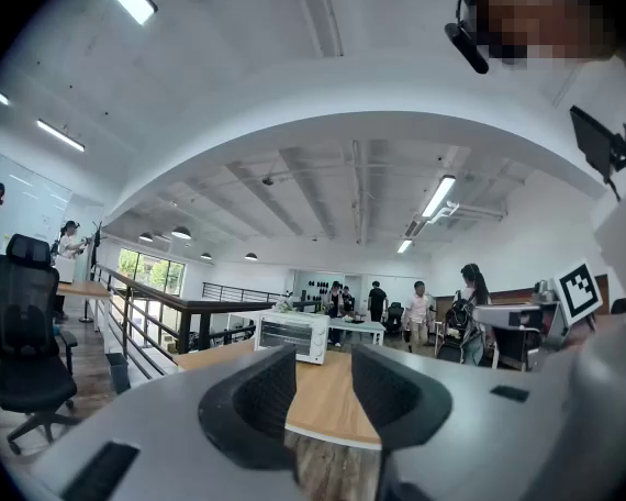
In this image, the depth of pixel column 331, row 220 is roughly 5.64 meters.
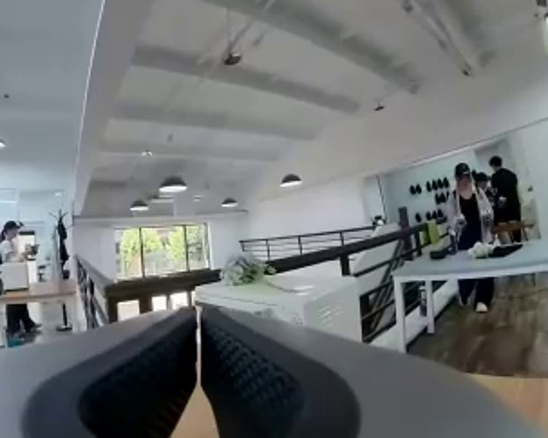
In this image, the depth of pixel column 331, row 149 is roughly 6.71 meters.
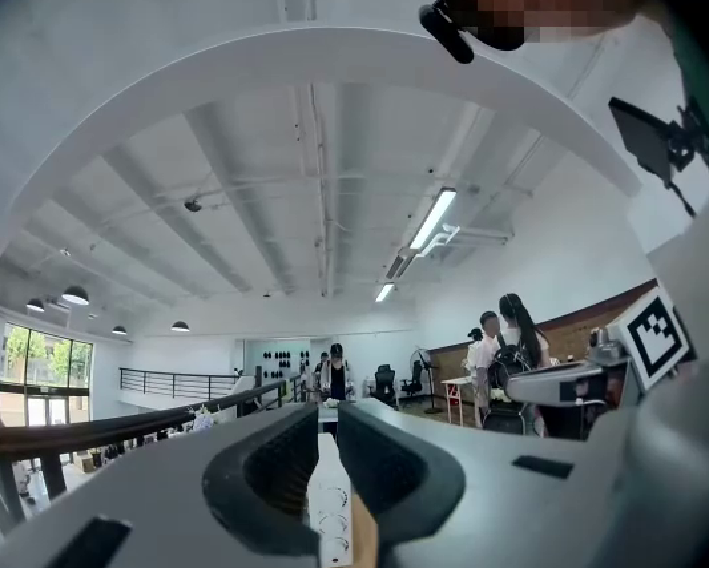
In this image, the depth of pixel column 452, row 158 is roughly 2.21 meters.
